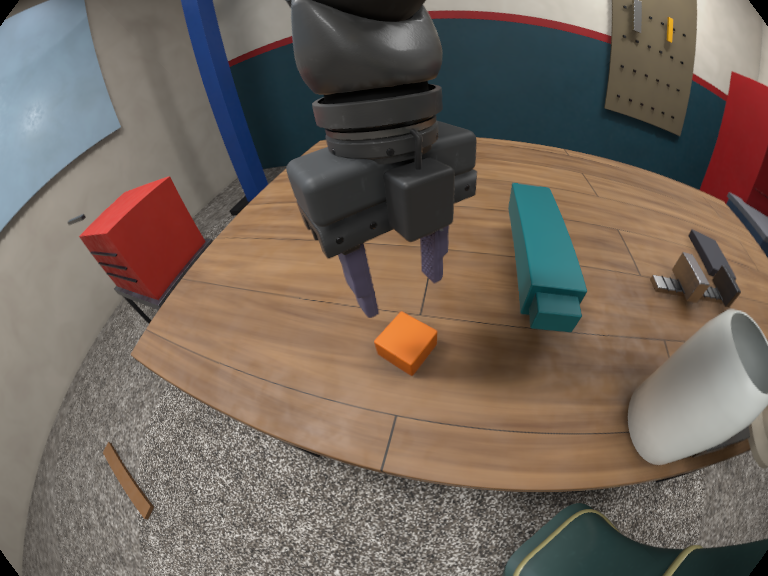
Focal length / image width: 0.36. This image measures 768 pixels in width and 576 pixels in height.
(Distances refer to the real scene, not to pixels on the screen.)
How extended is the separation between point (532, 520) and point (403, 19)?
1.267 m

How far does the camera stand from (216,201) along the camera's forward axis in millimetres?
2790

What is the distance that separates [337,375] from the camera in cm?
30.4

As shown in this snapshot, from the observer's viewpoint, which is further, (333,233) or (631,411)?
(631,411)

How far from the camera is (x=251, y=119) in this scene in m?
2.669

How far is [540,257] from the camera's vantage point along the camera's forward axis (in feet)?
0.891

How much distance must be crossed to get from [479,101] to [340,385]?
105.58 inches

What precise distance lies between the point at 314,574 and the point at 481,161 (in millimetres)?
1474

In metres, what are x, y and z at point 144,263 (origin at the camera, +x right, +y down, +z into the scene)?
(-1.023, -0.105, 0.886)

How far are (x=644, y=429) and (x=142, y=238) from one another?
4.913 feet

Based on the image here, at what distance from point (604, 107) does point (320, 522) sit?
11.390 ft

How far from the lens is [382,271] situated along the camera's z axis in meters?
0.407

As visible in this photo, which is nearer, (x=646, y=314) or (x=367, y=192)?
(x=367, y=192)

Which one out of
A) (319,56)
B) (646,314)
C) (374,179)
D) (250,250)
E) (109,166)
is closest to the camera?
(319,56)

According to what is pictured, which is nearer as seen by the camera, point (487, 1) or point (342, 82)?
point (342, 82)

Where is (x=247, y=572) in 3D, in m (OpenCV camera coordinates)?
(-0.545, 1.137, 0.600)

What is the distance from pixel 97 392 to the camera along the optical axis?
118.7 cm

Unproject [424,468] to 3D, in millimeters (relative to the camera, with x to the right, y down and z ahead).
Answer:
(38, 170, 225)

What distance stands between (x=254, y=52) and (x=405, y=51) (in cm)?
337.0

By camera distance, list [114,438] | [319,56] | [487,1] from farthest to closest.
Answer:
[487,1] > [114,438] > [319,56]

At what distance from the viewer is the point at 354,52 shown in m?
0.083

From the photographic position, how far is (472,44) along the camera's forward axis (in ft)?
5.448

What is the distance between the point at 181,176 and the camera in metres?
2.342
